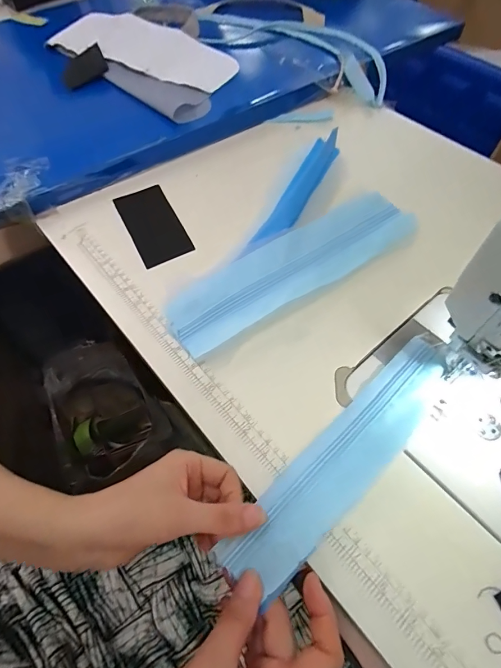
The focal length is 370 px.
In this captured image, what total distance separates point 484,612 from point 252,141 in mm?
603

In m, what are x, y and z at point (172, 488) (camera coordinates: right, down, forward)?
(-0.058, 0.114, 0.269)

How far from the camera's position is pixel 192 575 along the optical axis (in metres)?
0.365

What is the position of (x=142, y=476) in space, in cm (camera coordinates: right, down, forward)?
(-8.1, 10.7, 27.4)

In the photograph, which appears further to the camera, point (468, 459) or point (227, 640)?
point (468, 459)

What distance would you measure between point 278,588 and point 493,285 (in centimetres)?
24.7

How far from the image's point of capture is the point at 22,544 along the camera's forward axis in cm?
25.1

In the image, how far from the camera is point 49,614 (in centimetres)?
34.4

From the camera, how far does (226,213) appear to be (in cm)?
59.4

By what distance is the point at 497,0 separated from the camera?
1.420 m

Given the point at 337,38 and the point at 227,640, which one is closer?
the point at 227,640

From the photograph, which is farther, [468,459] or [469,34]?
[469,34]

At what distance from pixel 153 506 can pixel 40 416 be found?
71.4 cm

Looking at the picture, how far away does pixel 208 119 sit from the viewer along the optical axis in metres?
0.538

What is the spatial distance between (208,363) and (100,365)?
69.7cm

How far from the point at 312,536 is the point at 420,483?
100 millimetres

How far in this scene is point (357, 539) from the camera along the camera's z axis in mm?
284

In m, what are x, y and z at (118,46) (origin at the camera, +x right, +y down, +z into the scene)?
(-0.232, -0.507, 0.643)

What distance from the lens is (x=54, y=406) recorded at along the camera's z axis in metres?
0.857

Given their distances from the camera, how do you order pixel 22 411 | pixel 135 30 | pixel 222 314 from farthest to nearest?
pixel 22 411 → pixel 135 30 → pixel 222 314

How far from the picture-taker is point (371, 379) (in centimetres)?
35.1

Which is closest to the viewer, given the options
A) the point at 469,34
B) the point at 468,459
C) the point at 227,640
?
the point at 227,640

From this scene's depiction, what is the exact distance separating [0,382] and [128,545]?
0.747 meters
